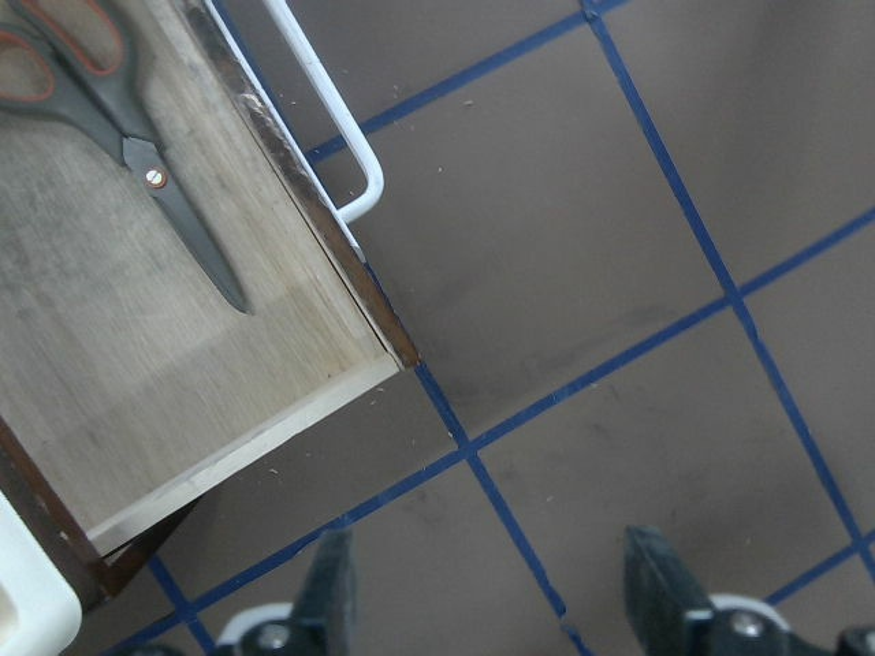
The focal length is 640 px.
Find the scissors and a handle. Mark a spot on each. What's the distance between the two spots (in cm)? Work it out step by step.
Scissors: at (77, 88), depth ≈ 30.9 cm
Handle: at (86, 30), depth ≈ 31.8 cm
Difference across the image ≈ 3.2 cm
Depth difference = 31.8 - 30.9 = 0.9 cm
Distance = √(difference across the image² + depth difference²) = √(3.2² + 0.9²) = 3.3 cm
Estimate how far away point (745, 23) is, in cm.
47.9
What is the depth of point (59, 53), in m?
0.31
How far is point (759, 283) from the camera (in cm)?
49.2
